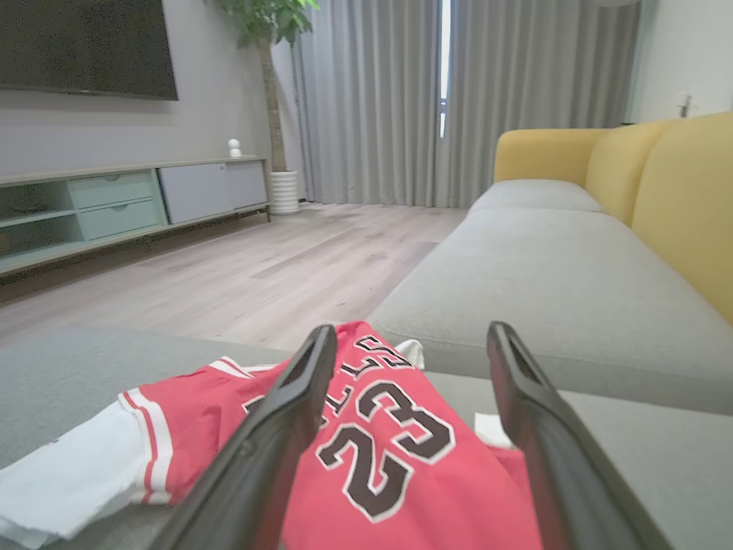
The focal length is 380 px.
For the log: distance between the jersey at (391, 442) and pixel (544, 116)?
136.8 inches.
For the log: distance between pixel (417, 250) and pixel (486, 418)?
76.2 inches.
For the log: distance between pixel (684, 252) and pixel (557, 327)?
21.5 inches.
